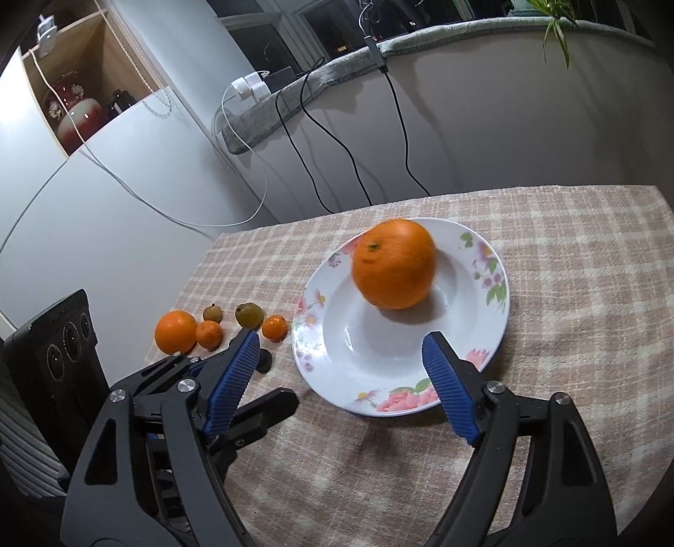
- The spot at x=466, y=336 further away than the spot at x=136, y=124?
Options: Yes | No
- No
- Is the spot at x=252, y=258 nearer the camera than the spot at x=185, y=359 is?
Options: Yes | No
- No
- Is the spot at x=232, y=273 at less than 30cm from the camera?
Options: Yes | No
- No
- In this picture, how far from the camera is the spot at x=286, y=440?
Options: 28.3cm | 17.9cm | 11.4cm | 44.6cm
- 17.9cm
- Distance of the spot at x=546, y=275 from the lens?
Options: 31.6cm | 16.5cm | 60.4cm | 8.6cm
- 16.5cm
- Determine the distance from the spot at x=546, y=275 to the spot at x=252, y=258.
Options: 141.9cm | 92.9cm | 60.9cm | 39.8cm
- 39.8cm
